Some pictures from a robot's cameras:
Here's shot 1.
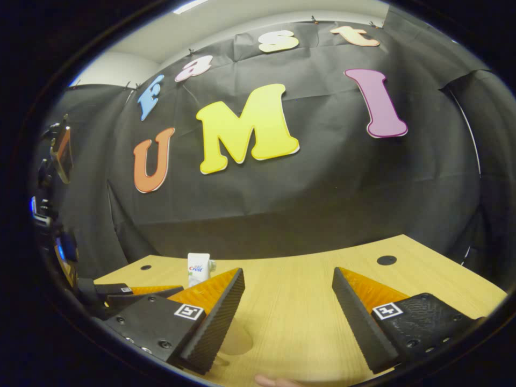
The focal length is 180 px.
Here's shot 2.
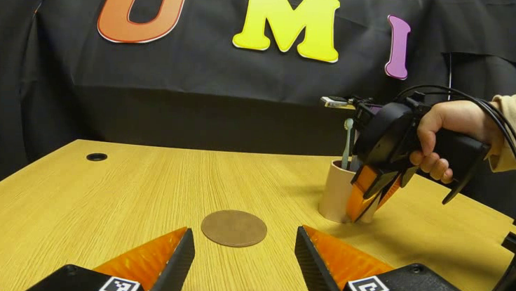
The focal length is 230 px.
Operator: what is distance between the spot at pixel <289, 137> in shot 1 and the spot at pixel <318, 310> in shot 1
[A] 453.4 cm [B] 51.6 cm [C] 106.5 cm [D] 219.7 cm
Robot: [B]
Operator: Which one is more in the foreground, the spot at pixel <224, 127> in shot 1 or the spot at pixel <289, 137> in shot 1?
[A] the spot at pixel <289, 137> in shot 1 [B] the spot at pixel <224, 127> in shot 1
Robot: [A]
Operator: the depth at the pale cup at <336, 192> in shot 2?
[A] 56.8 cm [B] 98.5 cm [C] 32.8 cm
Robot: [C]
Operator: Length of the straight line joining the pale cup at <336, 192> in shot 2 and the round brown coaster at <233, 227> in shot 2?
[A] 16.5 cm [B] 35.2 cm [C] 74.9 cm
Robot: [A]
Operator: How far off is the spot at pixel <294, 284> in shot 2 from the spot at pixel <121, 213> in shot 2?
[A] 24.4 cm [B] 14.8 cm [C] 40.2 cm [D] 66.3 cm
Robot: [A]
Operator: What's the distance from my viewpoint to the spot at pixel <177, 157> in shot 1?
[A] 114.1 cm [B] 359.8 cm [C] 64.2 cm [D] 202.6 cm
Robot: [C]
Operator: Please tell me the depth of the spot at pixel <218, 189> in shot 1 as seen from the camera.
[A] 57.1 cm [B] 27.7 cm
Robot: [A]
